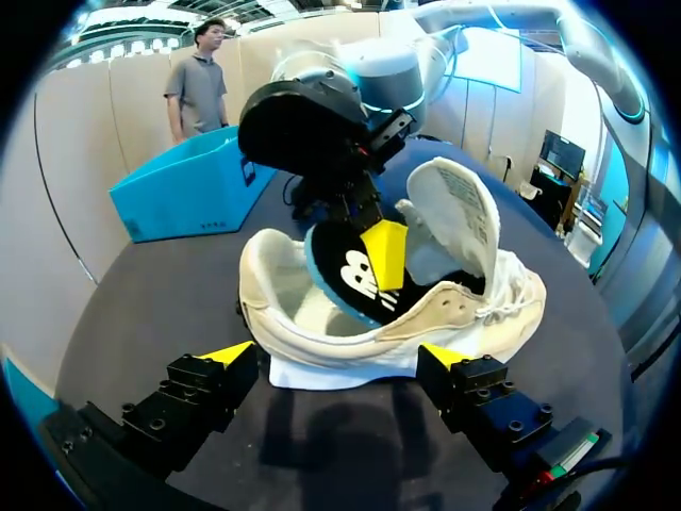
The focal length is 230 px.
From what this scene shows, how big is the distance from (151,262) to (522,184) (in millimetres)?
2313

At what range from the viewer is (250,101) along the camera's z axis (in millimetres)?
115

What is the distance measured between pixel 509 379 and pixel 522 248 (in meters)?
0.242

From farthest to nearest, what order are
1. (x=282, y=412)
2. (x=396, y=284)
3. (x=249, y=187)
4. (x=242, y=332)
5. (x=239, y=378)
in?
(x=249, y=187) > (x=242, y=332) > (x=282, y=412) > (x=396, y=284) > (x=239, y=378)

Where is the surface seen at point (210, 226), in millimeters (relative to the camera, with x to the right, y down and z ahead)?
(-216, -59, 335)

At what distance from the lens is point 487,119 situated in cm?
139.2

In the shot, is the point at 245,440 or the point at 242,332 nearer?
the point at 245,440

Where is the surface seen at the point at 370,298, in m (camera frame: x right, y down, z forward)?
(0.018, 0.020, 0.119)

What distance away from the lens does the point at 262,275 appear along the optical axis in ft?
0.392

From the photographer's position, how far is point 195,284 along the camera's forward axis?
0.261m

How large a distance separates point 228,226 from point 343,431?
0.330 metres

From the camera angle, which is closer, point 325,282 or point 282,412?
point 325,282

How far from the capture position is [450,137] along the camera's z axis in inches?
67.36

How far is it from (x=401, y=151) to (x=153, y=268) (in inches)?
28.79

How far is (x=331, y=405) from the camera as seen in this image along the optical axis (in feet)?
0.516

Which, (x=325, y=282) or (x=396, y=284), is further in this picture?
(x=396, y=284)

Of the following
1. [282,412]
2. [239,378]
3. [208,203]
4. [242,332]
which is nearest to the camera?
[239,378]

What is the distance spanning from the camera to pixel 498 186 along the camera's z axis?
0.468m

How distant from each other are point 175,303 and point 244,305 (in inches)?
7.79

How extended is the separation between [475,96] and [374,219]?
221.7 centimetres

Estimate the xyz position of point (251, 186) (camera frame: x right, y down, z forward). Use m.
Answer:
(-0.166, -0.142, 0.393)

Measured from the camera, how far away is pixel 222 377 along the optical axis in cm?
6.5

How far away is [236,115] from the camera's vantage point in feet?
6.390
